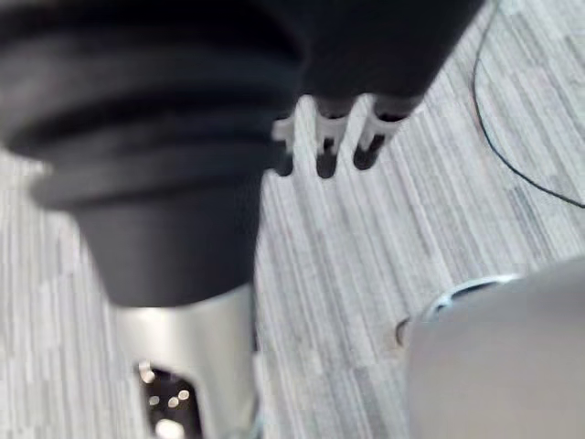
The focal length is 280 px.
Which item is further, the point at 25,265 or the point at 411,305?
the point at 25,265

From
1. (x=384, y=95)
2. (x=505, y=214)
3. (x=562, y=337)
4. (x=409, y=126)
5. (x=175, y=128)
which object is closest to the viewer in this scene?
(x=175, y=128)

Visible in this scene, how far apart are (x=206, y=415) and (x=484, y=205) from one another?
0.65 meters

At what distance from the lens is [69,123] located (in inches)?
2.59

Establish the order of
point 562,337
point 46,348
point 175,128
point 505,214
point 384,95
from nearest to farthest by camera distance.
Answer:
point 175,128
point 384,95
point 562,337
point 505,214
point 46,348

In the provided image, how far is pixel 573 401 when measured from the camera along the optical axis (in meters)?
0.13

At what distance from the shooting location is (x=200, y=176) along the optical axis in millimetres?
51

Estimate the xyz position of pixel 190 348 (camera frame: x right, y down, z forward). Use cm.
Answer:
(-2.8, 3.5, 8.1)

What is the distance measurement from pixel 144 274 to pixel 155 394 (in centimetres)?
3.2

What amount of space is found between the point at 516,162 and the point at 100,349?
1.21 m

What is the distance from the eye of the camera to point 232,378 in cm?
7.0

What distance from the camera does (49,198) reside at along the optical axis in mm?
75

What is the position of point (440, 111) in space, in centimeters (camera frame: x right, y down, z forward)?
(35.1, -27.1, 62.5)

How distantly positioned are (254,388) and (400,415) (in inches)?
24.72

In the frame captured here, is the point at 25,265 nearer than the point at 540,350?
No

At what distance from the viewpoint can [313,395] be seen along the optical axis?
2.060 ft

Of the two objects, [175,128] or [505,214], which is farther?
[505,214]

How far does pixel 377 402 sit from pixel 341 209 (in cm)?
42.8

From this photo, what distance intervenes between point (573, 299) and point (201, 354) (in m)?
0.19

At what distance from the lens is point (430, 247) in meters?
0.58

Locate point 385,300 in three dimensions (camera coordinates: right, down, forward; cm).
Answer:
(21.8, 15.5, 60.3)

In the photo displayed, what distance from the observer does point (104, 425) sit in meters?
0.81

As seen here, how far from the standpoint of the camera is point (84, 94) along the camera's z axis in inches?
2.48
